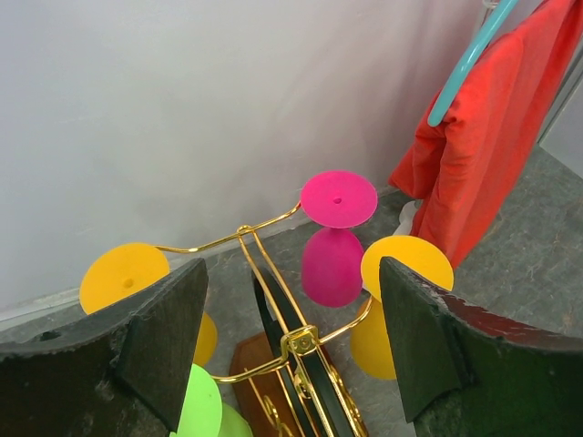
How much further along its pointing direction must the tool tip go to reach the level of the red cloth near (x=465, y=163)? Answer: ~16.6 cm
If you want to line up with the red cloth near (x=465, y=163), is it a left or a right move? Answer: right
